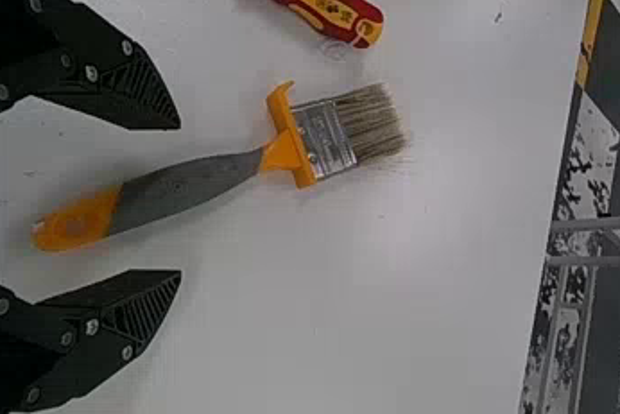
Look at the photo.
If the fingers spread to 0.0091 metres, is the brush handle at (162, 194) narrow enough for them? no
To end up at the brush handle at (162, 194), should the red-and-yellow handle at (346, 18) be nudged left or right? left
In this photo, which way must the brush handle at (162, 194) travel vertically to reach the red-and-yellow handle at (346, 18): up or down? up
